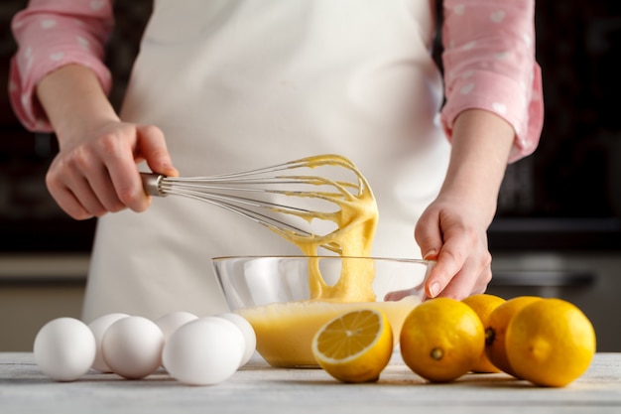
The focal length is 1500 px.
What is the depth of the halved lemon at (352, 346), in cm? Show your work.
Opposite edges: (311, 346), (393, 346)
Actual span: about 5.6 cm
Apparent span = 393 - 311 = 82 px
Depth = focal length * actual span / apparent span = 1500 * 5.6 / 82 = 102.4 cm
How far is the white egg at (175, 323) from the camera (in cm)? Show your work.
Opposite edges: (164, 338), (197, 316)
Actual span: about 2.9 cm
Apparent span = sqrt((197 - 164)^2 + (338 - 316)^2) = 40 px
Depth = focal length * actual span / apparent span = 1500 * 2.9 / 40 = 108.8 cm
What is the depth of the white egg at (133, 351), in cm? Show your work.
Opposite edges: (133, 316), (133, 379)
Actual span: about 4.4 cm
Apparent span = 379 - 316 = 63 px
Depth = focal length * actual span / apparent span = 1500 * 4.4 / 63 = 104.8 cm
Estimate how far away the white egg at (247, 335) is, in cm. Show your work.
Opposite edges: (224, 313), (246, 363)
Actual span: about 4.0 cm
Apparent span = sqrt((246 - 224)^2 + (363 - 313)^2) = 55 px
Depth = focal length * actual span / apparent span = 1500 * 4.0 / 55 = 109.1 cm
